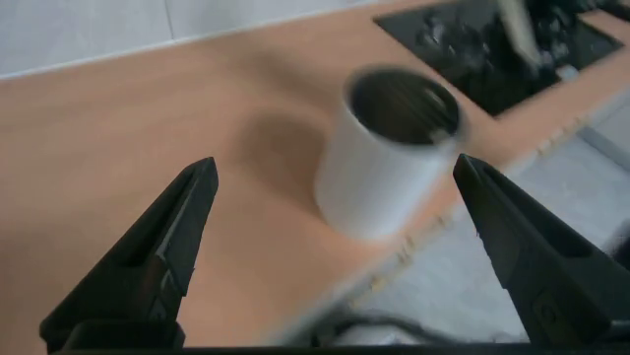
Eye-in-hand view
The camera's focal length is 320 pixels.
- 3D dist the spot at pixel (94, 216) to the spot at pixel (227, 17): 20.1 inches
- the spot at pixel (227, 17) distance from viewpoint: 28.2 inches
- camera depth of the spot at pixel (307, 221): 19.2 inches
